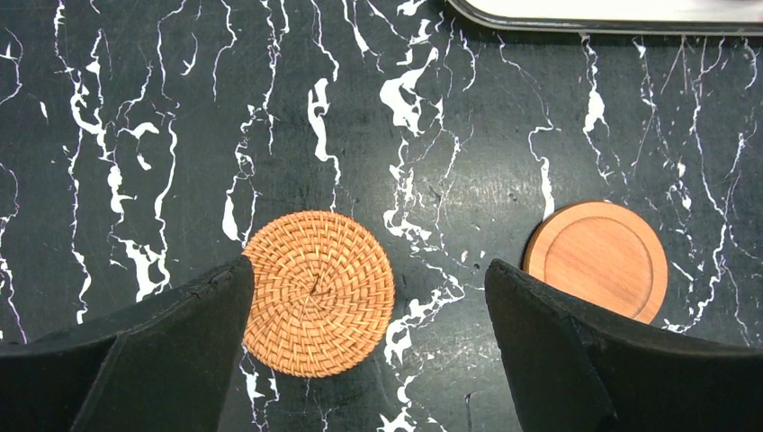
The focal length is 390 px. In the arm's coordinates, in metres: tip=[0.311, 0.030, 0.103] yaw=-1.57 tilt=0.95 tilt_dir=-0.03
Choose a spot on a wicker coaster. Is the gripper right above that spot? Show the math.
Wicker coaster: at (324, 283)
Going straight down, the gripper lands at: (363, 259)
Gap right in the picture: about -0.023 m
Gap up in the picture: about -0.014 m
Picture right, in the arm's axes = (cos(yaw), sin(yaw)) = (cos(-1.57), sin(-1.57)) = (0.001, -1.000)
Picture up, in the arm's axes = (-sin(yaw), cos(yaw)) = (1.000, 0.001)
Move = gap right * picture right + gap up * picture up = -0.023 * (0.001, -1.000) + (-0.014) * (1.000, 0.001) = (-0.014, 0.023) m
Goal = tip + move = (0.311, 0.030) + (-0.014, 0.023) = (0.297, 0.053) m
Distance to move = sqrt((-0.014)^2 + 0.023^2) = 0.027 m
Lined up (within 0.02 m)? 0.027 >= 0.02, so no
